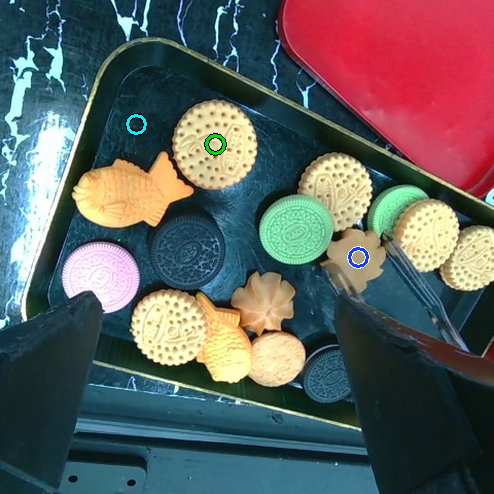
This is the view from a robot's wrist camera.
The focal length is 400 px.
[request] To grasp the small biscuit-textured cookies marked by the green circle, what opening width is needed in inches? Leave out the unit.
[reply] 1.9
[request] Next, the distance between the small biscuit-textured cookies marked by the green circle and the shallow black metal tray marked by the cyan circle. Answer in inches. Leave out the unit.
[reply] 1.8
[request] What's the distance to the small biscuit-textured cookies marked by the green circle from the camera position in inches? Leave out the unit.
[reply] 8.7
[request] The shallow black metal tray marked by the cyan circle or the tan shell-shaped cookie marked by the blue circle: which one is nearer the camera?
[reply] shallow black metal tray
